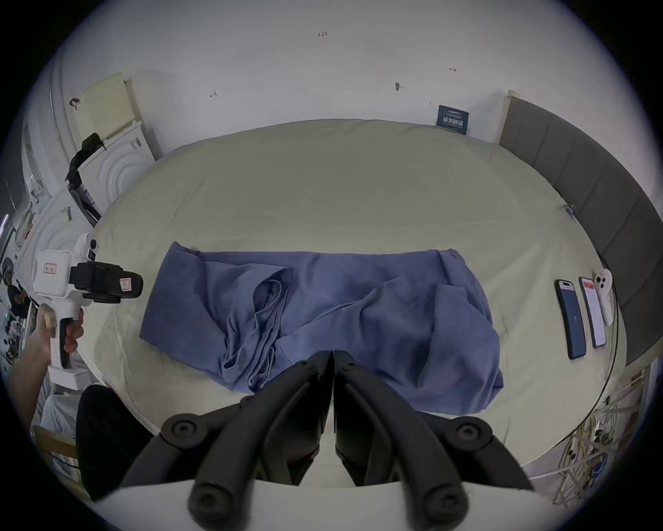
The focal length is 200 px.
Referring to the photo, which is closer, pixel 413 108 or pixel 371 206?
pixel 371 206

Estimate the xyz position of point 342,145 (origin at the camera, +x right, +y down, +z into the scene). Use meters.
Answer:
(0.032, -0.347, 0.500)

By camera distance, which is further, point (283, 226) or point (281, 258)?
point (283, 226)

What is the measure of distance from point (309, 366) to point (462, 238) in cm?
29.6

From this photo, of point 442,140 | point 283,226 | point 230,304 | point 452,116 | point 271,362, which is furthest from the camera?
point 452,116

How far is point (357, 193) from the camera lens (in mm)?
340

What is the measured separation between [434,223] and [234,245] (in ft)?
1.043

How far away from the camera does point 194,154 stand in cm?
69.3

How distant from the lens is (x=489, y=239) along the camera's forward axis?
26.0 centimetres

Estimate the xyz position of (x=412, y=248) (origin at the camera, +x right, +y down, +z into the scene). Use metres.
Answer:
(0.112, -0.024, 0.257)

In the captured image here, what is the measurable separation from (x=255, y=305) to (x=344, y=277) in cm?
10.2

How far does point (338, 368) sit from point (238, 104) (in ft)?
4.101

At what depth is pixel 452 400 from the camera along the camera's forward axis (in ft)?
0.373

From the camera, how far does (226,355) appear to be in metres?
0.168

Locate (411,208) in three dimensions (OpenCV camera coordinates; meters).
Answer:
(0.136, -0.097, 0.308)

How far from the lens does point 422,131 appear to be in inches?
24.50

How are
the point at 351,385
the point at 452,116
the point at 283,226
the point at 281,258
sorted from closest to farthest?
the point at 351,385
the point at 281,258
the point at 283,226
the point at 452,116

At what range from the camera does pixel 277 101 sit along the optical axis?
0.751 metres

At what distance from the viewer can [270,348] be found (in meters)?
0.175

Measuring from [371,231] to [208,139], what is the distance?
1254mm

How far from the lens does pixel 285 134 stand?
63.8 centimetres

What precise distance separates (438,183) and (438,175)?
4.1 centimetres
